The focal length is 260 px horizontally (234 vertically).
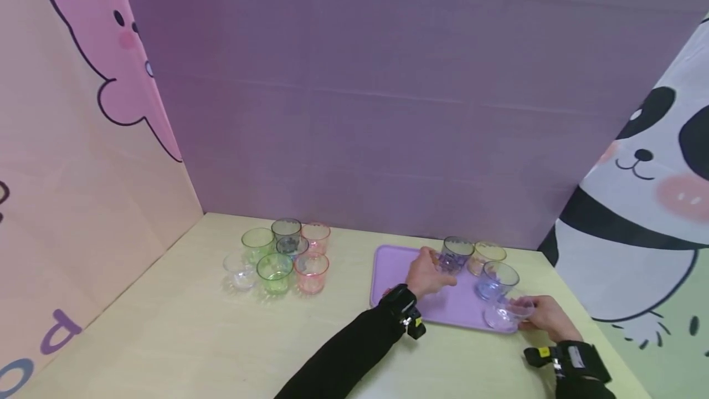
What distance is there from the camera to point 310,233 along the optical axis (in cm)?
64.8

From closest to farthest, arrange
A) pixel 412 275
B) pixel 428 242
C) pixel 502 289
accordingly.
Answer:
pixel 412 275 < pixel 502 289 < pixel 428 242

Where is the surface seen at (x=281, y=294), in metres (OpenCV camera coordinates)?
(-0.154, 0.223, 0.570)

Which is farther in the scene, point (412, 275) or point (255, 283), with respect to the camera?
point (255, 283)

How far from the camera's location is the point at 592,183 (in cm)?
61.4

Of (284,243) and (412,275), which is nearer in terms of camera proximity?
(412,275)

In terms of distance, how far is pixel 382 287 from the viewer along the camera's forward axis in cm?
59.4

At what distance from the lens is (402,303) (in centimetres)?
45.0

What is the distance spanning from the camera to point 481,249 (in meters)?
0.652

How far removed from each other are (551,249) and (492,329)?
0.358 m

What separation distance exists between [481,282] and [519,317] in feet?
0.366

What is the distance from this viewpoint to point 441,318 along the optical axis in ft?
1.811

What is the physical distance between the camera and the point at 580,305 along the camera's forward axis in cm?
62.3

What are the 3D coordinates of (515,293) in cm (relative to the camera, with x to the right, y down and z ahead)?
(34.7, 22.1, 56.7)

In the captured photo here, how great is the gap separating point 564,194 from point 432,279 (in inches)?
19.06

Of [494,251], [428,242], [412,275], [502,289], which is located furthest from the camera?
[428,242]

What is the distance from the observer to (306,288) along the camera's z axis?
57.5cm

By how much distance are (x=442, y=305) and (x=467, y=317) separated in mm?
55

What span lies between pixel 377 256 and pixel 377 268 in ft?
0.142

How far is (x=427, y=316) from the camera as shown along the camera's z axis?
1.807 feet

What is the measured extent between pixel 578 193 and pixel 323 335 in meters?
0.700

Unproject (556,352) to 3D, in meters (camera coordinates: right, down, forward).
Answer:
(0.347, 0.285, 0.450)
